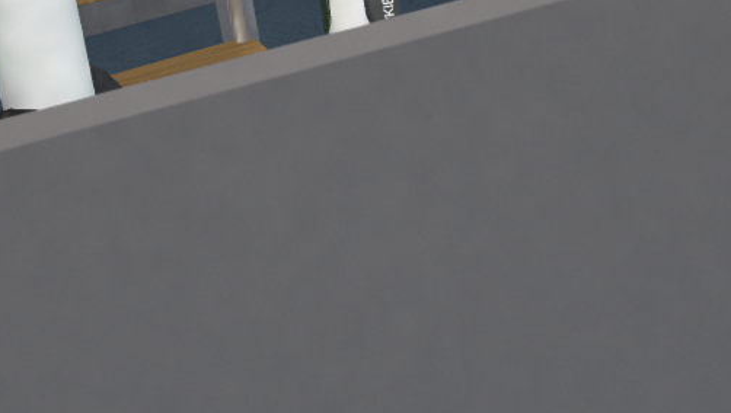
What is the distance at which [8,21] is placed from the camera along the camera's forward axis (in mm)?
1025

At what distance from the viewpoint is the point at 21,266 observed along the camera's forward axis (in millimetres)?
350

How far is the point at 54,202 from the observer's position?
34.5 cm

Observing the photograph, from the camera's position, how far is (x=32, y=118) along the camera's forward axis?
1.143 ft

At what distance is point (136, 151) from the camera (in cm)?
34.7

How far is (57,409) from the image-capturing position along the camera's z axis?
0.376 meters

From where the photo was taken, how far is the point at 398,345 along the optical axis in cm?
41.4

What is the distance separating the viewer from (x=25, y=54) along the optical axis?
3.412ft
